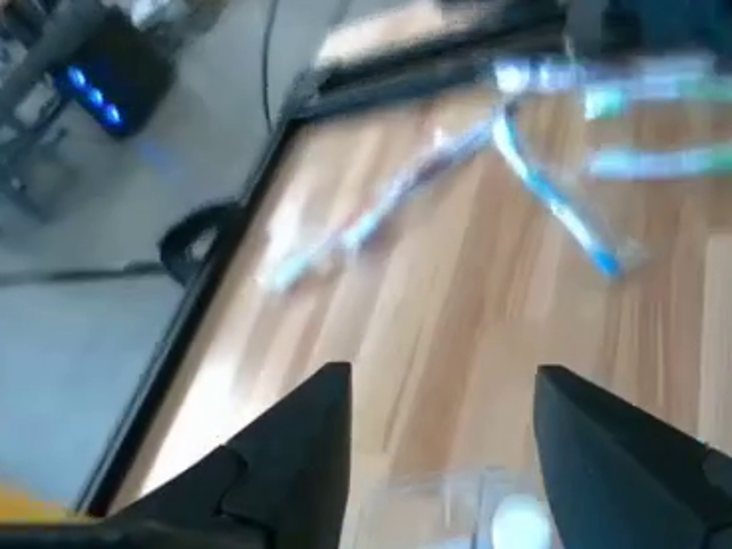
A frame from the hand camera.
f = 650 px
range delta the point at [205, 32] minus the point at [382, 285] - 3.9m
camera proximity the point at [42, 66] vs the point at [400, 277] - the point at [400, 277]
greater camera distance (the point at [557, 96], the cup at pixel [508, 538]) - the point at [557, 96]
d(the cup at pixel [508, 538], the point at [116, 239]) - 3.1m
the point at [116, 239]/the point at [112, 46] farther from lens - the point at [112, 46]
